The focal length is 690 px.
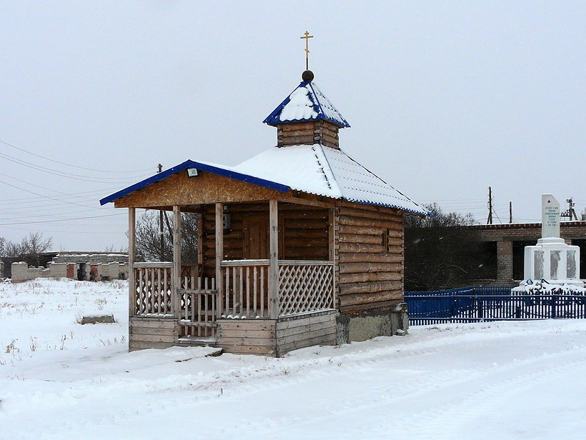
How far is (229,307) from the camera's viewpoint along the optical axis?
14.7 metres

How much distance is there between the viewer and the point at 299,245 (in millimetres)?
15221

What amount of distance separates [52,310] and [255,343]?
47.9ft

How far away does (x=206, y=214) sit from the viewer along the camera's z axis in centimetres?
1594

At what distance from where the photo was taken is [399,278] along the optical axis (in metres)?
18.3

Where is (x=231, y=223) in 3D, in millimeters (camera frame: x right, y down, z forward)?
(-1400, 89, 15715)

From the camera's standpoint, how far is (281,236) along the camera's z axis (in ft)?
49.7

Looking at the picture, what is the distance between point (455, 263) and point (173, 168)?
90.1 feet

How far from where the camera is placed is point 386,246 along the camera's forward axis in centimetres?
1743

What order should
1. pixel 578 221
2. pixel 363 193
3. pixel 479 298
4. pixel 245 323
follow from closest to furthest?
pixel 245 323, pixel 363 193, pixel 479 298, pixel 578 221

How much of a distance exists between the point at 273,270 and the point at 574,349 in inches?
261

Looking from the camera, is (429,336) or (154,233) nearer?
(429,336)

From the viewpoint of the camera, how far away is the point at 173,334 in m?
13.2

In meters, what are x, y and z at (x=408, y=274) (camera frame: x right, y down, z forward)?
(5.89, 2.78, 35.24)

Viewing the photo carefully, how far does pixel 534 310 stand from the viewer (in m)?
22.9

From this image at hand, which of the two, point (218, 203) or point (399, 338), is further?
point (399, 338)

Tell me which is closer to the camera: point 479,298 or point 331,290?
point 331,290

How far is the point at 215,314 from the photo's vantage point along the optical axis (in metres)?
13.9

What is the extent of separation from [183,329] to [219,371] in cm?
332

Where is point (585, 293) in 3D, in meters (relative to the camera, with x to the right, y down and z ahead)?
(10.20, 2.55, 24.16)

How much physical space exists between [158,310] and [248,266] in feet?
7.15

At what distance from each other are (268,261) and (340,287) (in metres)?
2.82

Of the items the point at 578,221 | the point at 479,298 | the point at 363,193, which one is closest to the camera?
the point at 363,193
